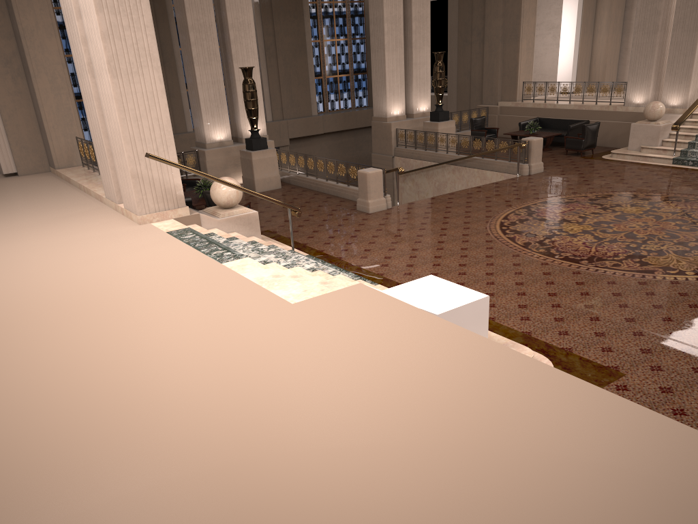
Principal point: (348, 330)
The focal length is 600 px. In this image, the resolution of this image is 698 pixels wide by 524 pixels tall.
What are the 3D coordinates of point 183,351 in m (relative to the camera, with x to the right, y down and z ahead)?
(-1.29, 0.16, 4.68)

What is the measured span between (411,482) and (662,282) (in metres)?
6.26

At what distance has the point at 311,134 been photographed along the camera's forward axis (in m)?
23.8

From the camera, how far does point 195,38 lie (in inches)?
558

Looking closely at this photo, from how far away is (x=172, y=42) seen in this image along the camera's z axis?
20.2 m

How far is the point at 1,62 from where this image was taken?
40.0 feet

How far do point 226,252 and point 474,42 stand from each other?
679 inches

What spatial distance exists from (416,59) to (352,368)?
1614 centimetres

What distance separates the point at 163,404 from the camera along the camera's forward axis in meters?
3.97

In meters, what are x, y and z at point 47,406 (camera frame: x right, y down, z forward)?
(-2.03, 0.51, 4.04)

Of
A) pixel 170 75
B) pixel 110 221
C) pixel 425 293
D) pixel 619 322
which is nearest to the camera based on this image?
pixel 425 293

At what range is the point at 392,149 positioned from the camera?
1810cm

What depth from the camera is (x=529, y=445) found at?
10.9ft

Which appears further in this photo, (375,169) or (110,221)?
(375,169)

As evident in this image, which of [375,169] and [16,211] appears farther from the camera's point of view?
[375,169]

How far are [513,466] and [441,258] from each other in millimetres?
6390

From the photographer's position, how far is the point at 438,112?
1722 cm

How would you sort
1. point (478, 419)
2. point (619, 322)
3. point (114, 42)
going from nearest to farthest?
point (478, 419) < point (619, 322) < point (114, 42)

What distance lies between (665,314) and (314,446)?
5.31 meters

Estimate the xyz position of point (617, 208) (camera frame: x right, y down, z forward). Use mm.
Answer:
(5063, -2306, 11307)

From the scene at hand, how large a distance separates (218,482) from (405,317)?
7.63 ft

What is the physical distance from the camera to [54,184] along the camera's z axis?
11819mm

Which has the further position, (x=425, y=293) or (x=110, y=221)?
(x=110, y=221)
